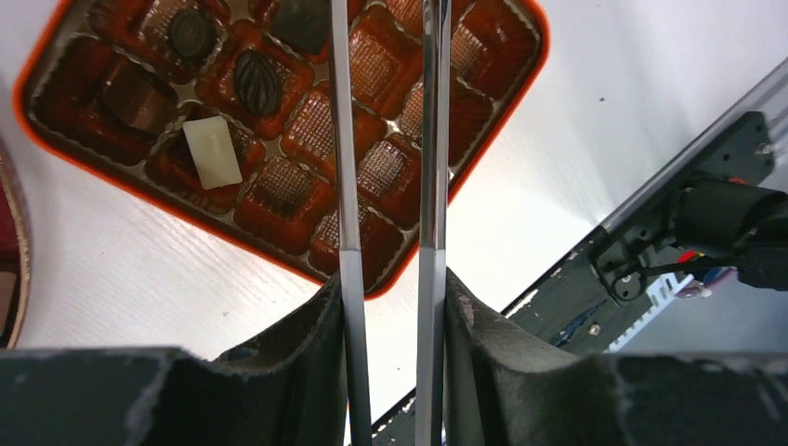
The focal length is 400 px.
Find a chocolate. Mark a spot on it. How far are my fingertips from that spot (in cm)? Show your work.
Where the fingertips would meet: pixel (394, 274), depth: about 14.9 cm
Chocolate: pixel (258, 87), depth: about 20.8 cm
Ahead = object depth - fingertip depth = 20.8 - 14.9 = 5.9 cm
Right of the fingertips: about -7.2 cm
Down from the fingertips: about -9.0 cm
Total distance = sqrt(ahead^2 + right^2 + down^2) = sqrt(5.9^2 + (-7.2)^2 + (-9.0)^2) = 12.9 cm
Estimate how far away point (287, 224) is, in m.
0.236
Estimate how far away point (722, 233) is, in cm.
29.8
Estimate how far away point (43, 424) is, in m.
0.031
